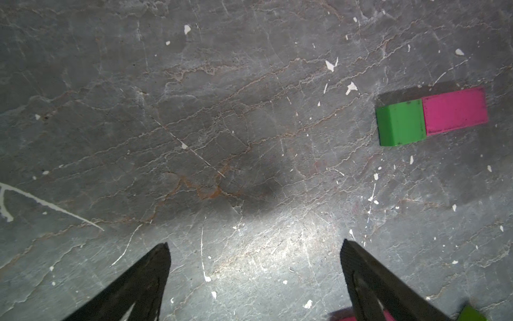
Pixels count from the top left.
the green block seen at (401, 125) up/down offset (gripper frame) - up 44 mm
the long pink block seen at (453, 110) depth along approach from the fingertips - 80 mm
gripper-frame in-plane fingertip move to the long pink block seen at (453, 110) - right 158 mm, up 52 mm
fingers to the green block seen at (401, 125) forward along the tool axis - 70 mm
